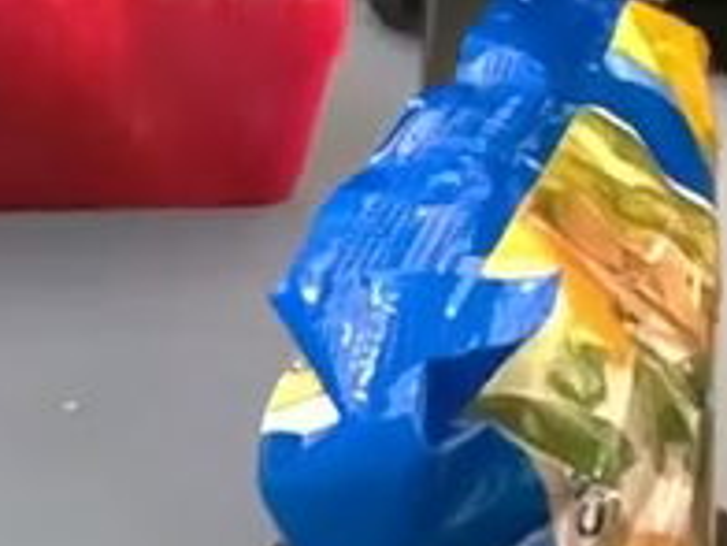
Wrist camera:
The spot at pixel column 205, row 157 lies at roughly 13.4 in from the camera.
The z-distance from the camera to the spot at pixel column 639, row 403 is 3.1 in.
From the viewpoint of this photo, the spot at pixel column 695, row 213 is 3.8 in away.
Comparing the spot at pixel column 283, row 72 with the spot at pixel column 472, row 287, the nearer to the camera is the spot at pixel column 472, row 287.
